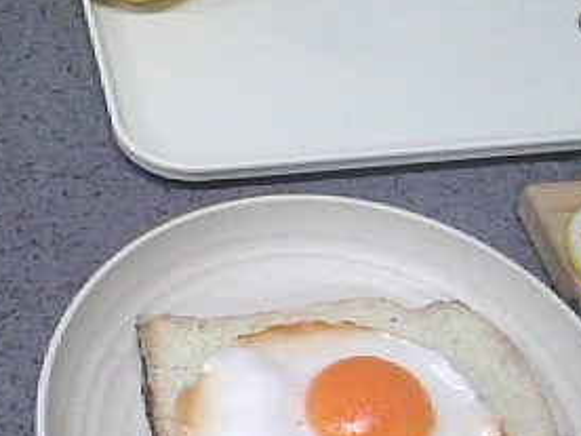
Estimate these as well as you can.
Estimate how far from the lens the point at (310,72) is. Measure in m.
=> 0.497
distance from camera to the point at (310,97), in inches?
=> 19.0
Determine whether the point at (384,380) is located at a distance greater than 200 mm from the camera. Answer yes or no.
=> yes
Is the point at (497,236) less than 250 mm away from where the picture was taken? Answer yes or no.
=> no
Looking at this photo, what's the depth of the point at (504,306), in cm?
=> 38.7
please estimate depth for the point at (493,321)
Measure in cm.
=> 38.9
